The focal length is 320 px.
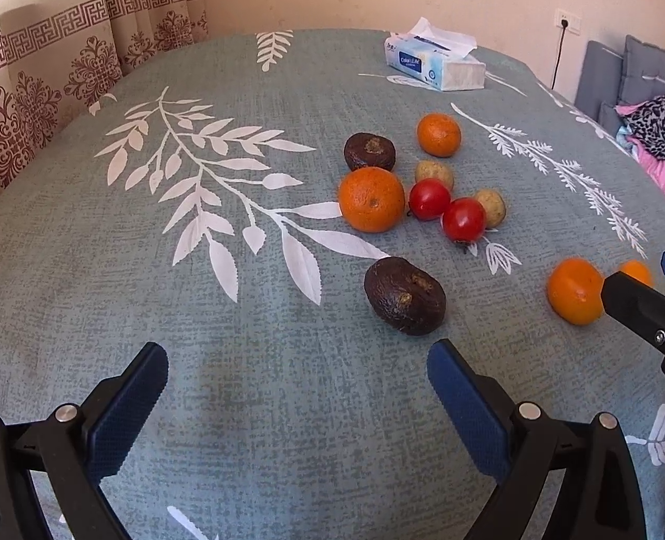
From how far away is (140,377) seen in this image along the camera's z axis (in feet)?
0.274

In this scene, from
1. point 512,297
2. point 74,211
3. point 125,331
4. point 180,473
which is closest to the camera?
point 180,473

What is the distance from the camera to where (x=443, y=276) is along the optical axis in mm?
178

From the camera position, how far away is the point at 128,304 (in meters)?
0.152

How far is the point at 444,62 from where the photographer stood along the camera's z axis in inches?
12.66

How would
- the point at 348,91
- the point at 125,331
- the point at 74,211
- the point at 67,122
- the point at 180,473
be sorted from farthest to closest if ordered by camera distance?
the point at 67,122 → the point at 348,91 → the point at 74,211 → the point at 125,331 → the point at 180,473

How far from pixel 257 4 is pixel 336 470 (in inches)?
48.90

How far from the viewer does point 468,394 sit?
0.276ft

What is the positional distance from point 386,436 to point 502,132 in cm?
32.0

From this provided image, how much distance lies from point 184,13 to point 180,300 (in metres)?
0.802

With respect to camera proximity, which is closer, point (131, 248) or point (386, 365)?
point (386, 365)

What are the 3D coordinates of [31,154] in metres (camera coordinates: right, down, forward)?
(-0.363, -0.138, 0.247)

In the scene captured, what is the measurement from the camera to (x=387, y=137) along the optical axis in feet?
0.891

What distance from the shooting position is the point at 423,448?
0.117 meters

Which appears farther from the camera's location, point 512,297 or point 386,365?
point 512,297

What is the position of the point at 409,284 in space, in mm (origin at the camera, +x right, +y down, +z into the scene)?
(33, 7, 138)

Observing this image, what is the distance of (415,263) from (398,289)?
0.172 ft

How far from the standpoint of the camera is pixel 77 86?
0.352 m

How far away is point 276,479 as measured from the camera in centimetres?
10.7

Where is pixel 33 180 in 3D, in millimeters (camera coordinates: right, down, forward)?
(-292, -85, 208)

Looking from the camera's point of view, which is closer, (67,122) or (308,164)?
(308,164)

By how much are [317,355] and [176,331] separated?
0.231 feet

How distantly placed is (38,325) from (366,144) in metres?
0.254
